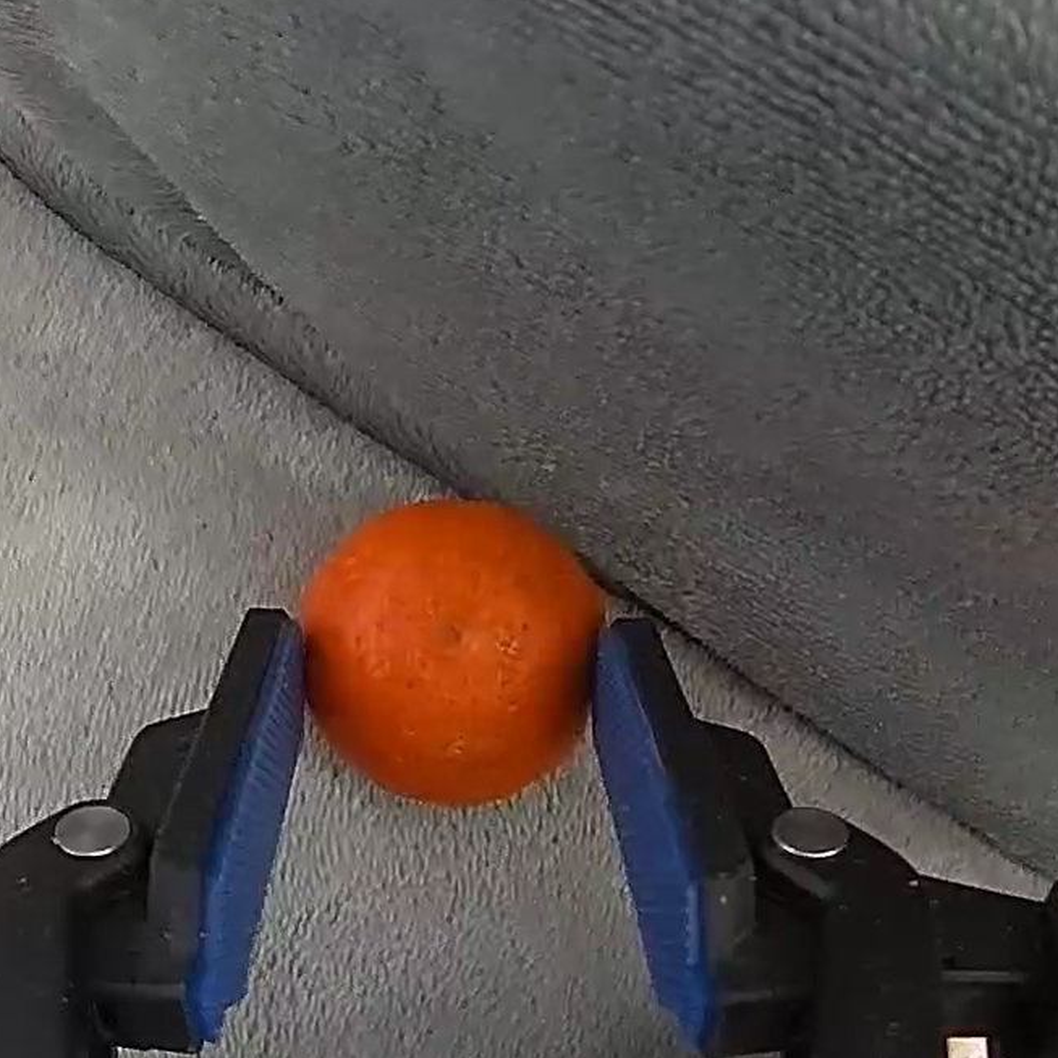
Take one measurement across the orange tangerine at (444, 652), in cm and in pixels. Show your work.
True size ~ 4.0 cm
Endpoints: (415, 803), (474, 500)
Size in the image = sqrt((474 - 415)**2 + (803 - 500)**2) = 309 px
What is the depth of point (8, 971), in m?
0.059
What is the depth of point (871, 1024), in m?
0.055
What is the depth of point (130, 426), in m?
0.149
